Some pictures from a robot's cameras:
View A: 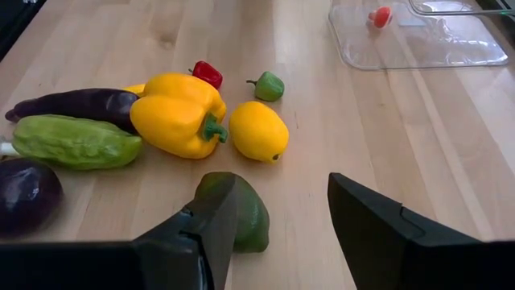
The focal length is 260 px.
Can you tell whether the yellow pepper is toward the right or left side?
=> left
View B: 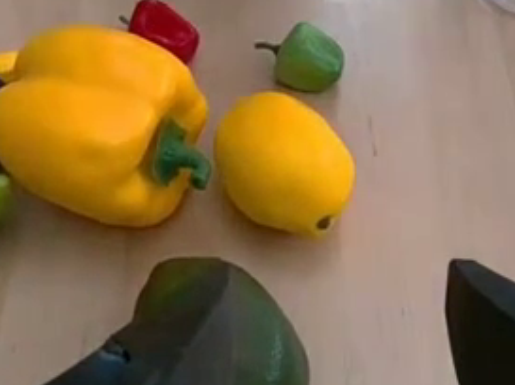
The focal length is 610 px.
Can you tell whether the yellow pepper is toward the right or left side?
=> left
